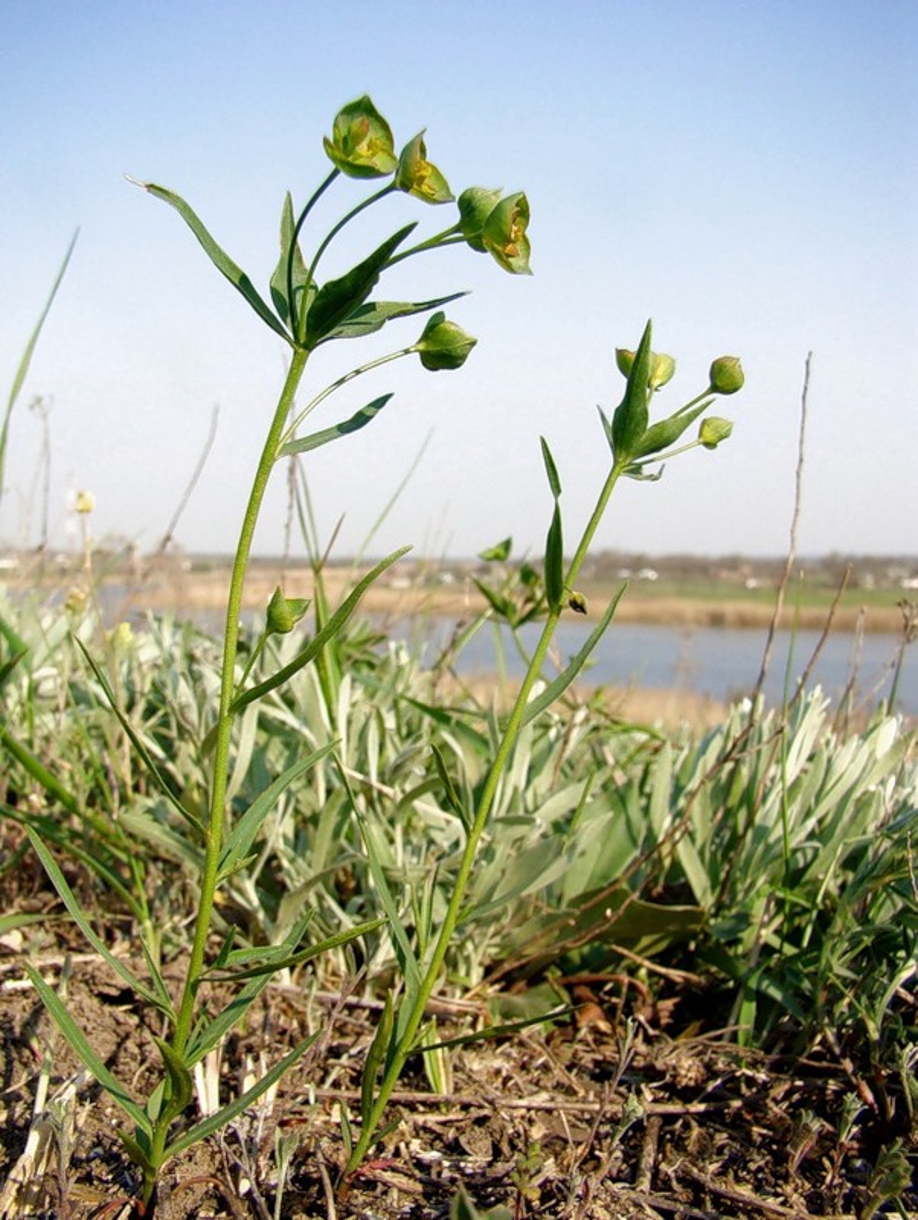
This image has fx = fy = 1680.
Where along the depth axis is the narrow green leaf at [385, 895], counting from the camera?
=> about 382 mm
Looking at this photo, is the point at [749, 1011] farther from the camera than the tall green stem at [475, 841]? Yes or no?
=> yes
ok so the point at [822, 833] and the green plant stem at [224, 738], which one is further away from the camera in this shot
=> the point at [822, 833]
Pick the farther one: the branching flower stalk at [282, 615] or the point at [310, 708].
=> the point at [310, 708]
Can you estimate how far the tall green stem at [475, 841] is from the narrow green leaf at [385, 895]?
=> about 27 mm
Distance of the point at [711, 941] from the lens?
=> about 505 mm
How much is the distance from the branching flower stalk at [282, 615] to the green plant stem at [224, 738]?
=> about 29 mm
